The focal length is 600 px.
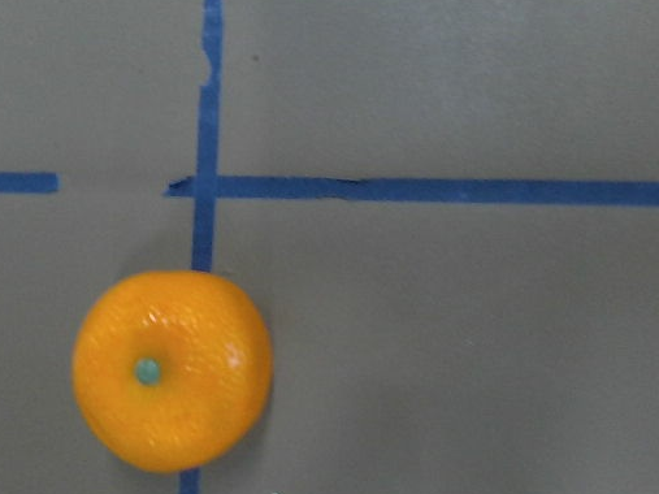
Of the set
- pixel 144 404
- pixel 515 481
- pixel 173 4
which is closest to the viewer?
pixel 144 404

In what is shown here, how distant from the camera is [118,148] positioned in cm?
27.4

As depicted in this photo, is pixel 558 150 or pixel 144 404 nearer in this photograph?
pixel 144 404

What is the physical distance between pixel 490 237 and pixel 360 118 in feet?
0.244

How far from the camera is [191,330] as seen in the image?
222 millimetres

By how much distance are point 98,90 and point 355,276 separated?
14.7cm

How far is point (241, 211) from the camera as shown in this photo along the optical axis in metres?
0.265

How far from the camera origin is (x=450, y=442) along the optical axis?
24.7 centimetres

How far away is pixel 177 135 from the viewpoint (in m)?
0.271

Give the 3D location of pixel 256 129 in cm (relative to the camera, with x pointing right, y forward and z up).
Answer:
(-3.2, 26.6, 5.2)

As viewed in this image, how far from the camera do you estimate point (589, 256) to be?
0.799 feet

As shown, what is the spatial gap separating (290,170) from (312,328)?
6.9 cm

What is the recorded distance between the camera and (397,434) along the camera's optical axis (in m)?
0.250

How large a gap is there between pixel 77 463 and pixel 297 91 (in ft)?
0.637

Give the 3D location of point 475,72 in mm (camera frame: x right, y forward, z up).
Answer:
(61, 254, 73)

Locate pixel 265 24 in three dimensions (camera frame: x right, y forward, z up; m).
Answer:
(-0.028, 0.268, 0.099)

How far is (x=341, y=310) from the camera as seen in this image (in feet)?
0.841

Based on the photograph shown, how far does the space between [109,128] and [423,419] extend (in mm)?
190

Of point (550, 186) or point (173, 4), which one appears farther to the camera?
point (173, 4)

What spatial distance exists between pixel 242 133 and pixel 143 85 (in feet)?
0.173

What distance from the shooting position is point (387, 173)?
0.257 metres

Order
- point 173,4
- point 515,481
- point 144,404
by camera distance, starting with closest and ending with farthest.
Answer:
1. point 144,404
2. point 515,481
3. point 173,4

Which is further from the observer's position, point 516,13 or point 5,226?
point 5,226
